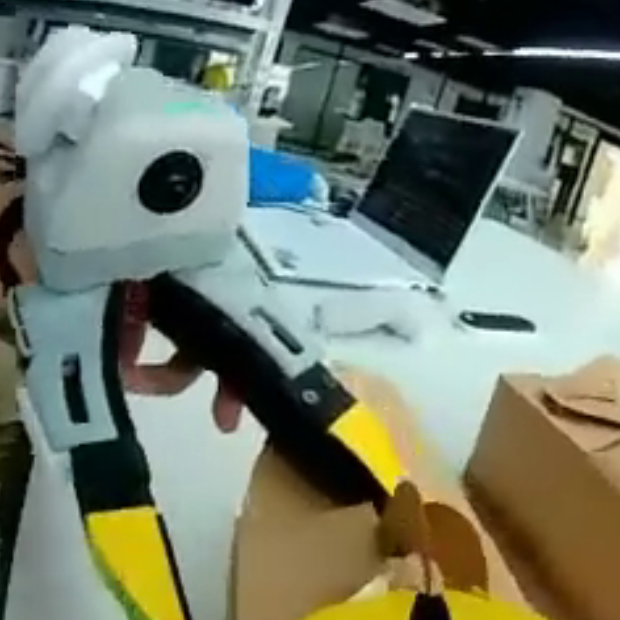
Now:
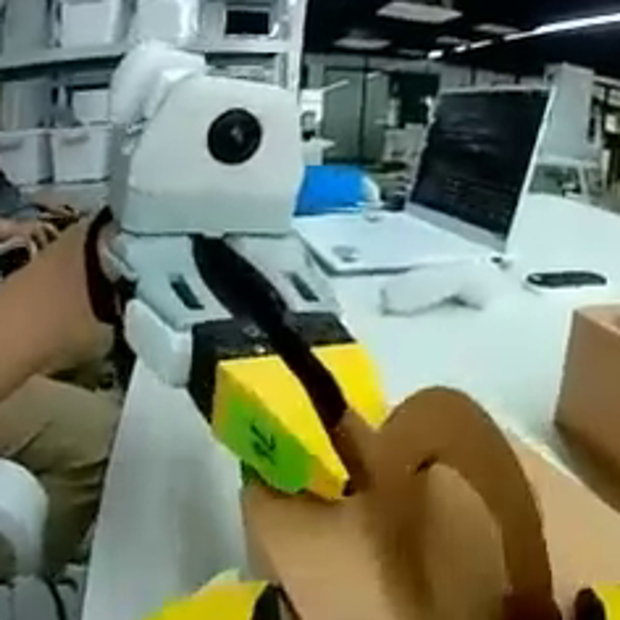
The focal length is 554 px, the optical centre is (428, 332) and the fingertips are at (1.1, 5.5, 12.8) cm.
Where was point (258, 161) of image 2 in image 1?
[197, 207]
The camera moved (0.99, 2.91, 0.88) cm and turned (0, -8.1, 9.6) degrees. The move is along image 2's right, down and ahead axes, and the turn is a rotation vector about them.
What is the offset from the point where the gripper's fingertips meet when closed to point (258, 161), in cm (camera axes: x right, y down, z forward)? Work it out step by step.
Match in image 1: (197, 207)
Lens distortion: significant, but it mostly cancels in the depth
Corrected for the turn = (197, 207) rotated by (0, 8.1, -9.6) degrees = (268, 245)
Parallax in y = 245 - 161 = 84 px
Pixels from centre = 245 - 332 = -87 px
Depth = (focal length × move down - pixels from centre × move ahead) / parallax = (554 × 2.91 - (-87) × 0.88) / 84 = (1612.14 - (-76.56)) / 84 = 1688.7 / 84 = 20.1 cm
Right of the camera ≈ -6.6 cm
Down from the camera ≈ -6.7 cm
Offset = (right, down, depth) - fingertips = (-6.6, -6.7, 20.1) - (1.1, 5.5, 12.8) = (-7.7, -12.2, 7.3) cm
Is that point where the fingertips would close? no
